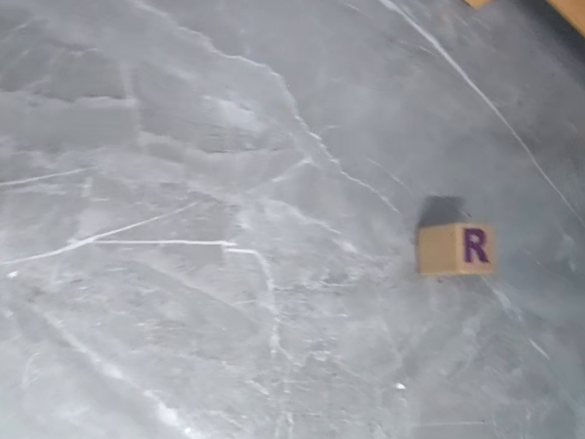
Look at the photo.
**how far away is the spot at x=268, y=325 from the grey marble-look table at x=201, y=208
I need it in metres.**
The distance is about 0.078 m.

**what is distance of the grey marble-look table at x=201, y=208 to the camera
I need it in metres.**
Estimated at 0.286 m.

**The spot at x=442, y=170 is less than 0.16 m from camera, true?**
no

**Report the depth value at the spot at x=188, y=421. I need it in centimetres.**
About 26.7 cm.

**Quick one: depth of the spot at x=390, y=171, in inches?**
Roughly 14.5 in from the viewpoint.

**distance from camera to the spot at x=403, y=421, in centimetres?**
Close to 35.1 cm.

